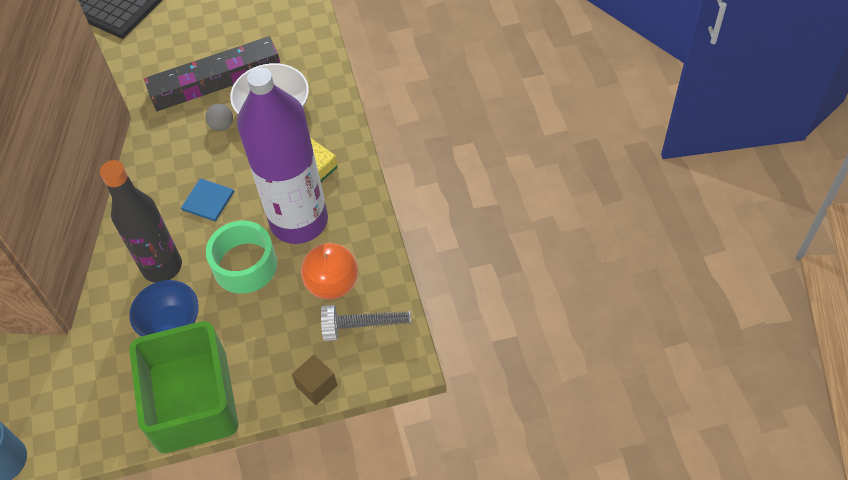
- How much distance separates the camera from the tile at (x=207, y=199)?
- Roughly 1.49 m
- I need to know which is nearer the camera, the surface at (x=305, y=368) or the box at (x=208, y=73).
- The surface at (x=305, y=368)
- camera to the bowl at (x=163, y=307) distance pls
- Roughly 1.40 m
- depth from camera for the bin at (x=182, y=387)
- Roughly 1.33 m
